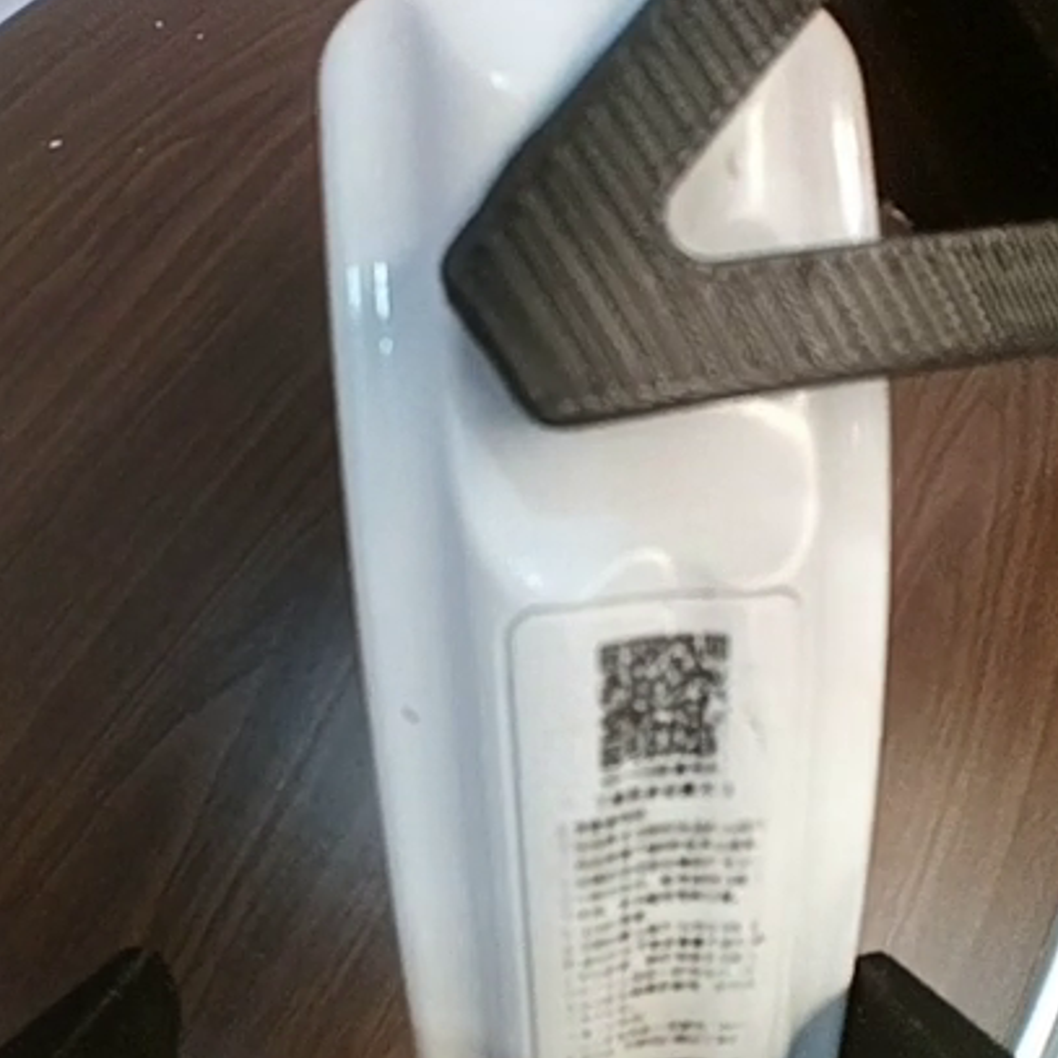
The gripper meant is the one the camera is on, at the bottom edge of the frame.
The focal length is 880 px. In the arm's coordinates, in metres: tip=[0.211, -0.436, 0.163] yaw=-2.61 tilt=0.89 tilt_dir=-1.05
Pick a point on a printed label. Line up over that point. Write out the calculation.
Printed label: at (669, 895)
Where the gripper would land: (504, 1010)
Offset right in the image ≈ 0.015 m
Offset up in the image ≈ 0.011 m
Image right, in the arm's axes = (cos(yaw), sin(yaw)) = (cos(-2.61), sin(-2.61)) = (-0.862, -0.507)
Image up, in the arm's axes = (-sin(yaw), cos(yaw)) = (0.507, -0.862)
Move = offset right · image right + offset up · image up = 0.015 · (-0.862, -0.507) + 0.011 · (0.507, -0.862) = (-0.007, -0.017) m
Target = tip + move = (0.211, -0.436) + (-0.007, -0.017) = (0.204, -0.453) m
Length of the move = √((-0.007)² + (-0.017)²) = 0.018 m
Already lined up (within 0.02 m)? 0.018 < 0.02, so yes
